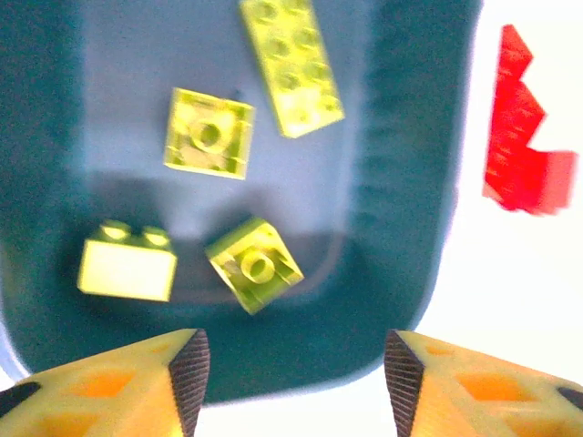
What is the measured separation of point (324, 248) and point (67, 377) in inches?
5.97

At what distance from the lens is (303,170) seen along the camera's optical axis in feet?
0.626

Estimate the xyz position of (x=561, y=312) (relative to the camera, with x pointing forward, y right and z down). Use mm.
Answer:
(312, 241, 84)

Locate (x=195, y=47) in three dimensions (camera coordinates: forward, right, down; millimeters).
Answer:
(161, -44, -78)

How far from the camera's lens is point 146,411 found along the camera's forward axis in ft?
0.201

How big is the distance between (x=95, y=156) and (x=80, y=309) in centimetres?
6.6

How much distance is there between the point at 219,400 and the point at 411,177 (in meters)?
0.125

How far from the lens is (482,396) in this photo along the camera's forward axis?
6.1 cm

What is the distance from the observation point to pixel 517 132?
0.215 m

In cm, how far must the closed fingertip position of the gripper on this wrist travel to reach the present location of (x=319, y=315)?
9.8

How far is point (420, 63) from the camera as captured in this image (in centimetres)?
16.2

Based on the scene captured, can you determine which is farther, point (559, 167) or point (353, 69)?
point (559, 167)

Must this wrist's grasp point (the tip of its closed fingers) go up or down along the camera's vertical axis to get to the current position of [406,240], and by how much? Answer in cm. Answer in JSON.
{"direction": "up", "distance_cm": 2.3}

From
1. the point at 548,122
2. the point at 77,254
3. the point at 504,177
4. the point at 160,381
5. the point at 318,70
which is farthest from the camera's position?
the point at 548,122

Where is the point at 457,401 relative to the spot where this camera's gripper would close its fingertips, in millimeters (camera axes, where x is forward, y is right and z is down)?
(-33, 27, -3)

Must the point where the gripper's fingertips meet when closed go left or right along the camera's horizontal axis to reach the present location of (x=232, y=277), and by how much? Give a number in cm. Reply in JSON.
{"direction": "left", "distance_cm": 2.9}

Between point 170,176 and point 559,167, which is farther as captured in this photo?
point 559,167

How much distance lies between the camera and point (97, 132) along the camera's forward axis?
0.152m

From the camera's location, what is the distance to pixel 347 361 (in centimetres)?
15.5

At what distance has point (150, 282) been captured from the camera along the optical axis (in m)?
0.140

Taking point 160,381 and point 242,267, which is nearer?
point 160,381

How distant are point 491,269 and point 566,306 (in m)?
0.113

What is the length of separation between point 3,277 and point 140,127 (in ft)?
0.274

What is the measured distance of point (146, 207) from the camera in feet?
0.539

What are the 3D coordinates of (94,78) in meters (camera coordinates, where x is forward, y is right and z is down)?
(0.148, -0.083, -0.059)

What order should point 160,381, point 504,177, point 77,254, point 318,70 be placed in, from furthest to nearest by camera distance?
point 504,177 > point 318,70 > point 77,254 > point 160,381

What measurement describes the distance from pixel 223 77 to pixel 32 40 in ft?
0.245
